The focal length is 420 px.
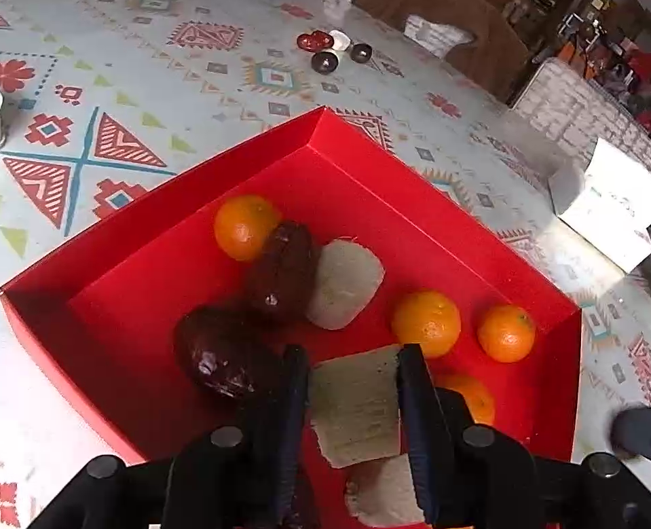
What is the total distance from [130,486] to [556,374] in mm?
243

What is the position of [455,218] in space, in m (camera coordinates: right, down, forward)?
(0.086, -0.030, 0.267)

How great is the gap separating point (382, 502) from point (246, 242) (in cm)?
12.4

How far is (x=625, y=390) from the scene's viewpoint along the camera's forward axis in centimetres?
28.2

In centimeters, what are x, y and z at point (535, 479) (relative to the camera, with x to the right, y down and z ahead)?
(3.7, 4.0, 6.2)

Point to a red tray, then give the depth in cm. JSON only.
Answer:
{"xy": [138, 265], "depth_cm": 17.9}

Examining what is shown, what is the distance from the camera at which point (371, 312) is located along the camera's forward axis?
22.1 cm

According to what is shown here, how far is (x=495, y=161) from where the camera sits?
44.5cm

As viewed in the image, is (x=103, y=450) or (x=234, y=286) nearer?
(x=103, y=450)

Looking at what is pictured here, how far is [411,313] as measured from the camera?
199mm

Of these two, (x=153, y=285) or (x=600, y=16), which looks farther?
(x=600, y=16)

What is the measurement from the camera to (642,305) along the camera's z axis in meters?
0.404

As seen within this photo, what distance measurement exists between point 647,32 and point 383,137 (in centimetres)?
485.0

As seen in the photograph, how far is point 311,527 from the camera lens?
127mm

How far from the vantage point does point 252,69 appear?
34.4 centimetres

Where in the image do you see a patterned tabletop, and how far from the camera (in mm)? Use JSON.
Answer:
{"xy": [118, 62], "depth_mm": 273}

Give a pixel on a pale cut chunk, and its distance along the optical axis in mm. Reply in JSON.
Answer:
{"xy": [356, 411], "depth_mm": 110}

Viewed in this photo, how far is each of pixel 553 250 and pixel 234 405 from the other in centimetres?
34.4

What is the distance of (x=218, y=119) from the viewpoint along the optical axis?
0.910 ft

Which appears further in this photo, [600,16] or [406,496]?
[600,16]
